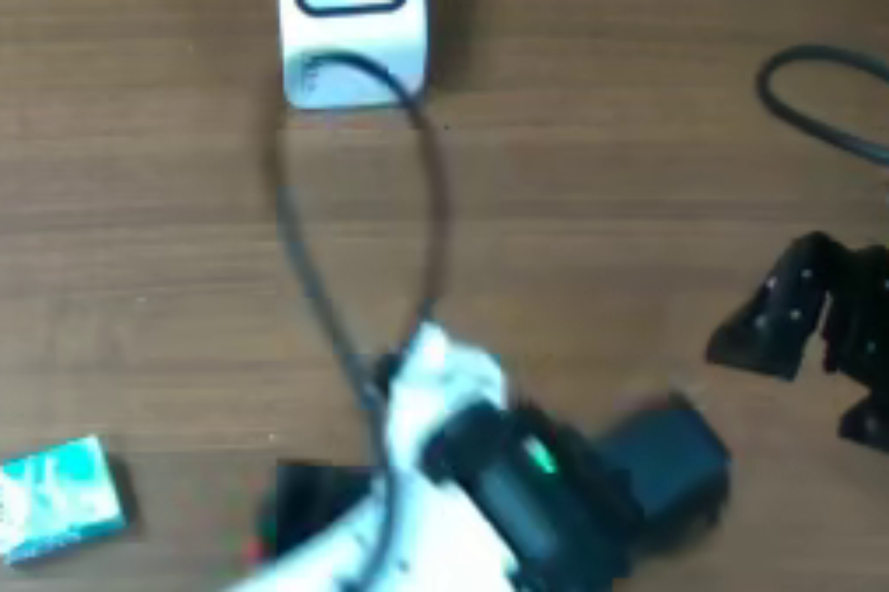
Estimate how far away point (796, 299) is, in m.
0.74
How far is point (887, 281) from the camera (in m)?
0.74
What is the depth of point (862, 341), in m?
0.73
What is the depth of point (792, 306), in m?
0.74
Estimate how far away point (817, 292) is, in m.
0.75
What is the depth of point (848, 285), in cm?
74.4
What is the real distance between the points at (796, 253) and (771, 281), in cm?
2.4
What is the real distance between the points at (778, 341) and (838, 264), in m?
0.05
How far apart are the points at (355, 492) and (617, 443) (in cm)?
13.1
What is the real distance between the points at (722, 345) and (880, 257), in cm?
9.1
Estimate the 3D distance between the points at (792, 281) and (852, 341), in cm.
4.1
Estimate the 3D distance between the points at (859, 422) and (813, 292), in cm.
12.8
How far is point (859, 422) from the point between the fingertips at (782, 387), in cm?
4.8
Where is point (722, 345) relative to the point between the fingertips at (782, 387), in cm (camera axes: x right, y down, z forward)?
-4.1, -1.8, -3.4
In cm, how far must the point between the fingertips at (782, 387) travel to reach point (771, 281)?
8.3
